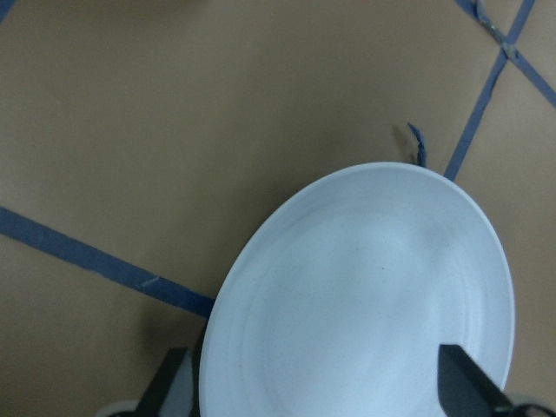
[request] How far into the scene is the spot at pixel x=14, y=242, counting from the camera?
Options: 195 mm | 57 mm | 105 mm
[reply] 195 mm
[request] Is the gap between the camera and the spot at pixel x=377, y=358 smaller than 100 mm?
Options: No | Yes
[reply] No
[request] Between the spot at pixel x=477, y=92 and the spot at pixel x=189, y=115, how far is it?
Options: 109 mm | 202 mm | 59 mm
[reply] 202 mm
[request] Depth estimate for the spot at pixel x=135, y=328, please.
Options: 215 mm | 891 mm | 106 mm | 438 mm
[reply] 215 mm
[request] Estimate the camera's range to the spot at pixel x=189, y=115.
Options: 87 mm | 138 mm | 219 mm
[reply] 219 mm
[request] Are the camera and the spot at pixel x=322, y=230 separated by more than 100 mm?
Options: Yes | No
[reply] Yes
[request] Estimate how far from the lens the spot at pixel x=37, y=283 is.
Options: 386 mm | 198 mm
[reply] 198 mm
